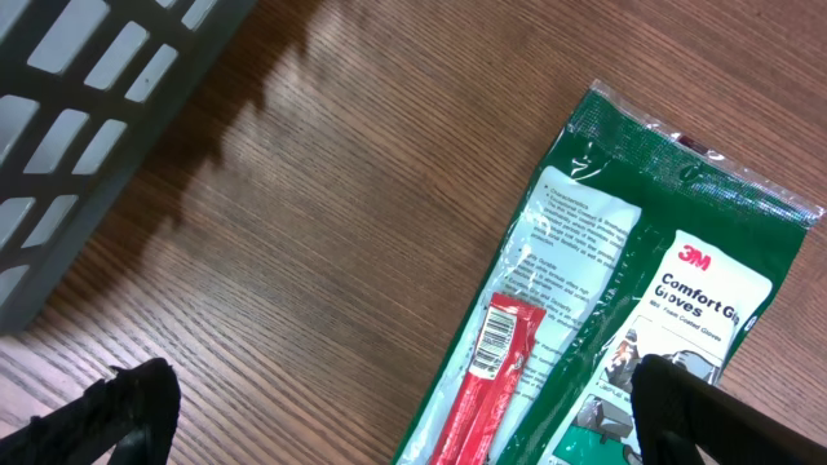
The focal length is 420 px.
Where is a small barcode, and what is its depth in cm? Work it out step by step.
Pixel: (498, 327)
Endpoints: (483, 377), (503, 312)
Apparent size = sqrt((503 - 483)**2 + (377 - 312)**2) = 68 px
Physical size ~ 3.2 cm
Distance = focal length * physical size / apparent size = 420 * 3.2 / 68 = 19.8 cm
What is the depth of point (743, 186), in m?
0.215
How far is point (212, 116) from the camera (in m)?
0.218
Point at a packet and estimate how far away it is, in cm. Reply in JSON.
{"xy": [650, 244], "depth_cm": 20.6}
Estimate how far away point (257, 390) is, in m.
0.225
